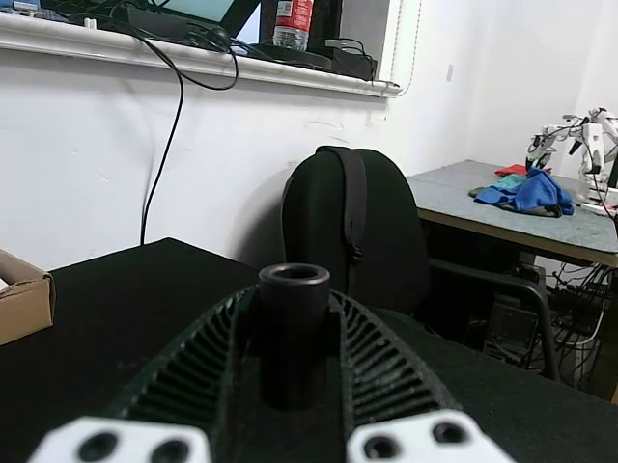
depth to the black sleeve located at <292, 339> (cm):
12
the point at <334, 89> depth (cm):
101
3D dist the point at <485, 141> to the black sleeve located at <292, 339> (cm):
227
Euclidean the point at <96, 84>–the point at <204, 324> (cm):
52
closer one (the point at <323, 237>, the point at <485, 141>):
point at <323, 237>
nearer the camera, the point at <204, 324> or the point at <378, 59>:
point at <204, 324>
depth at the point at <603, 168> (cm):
131
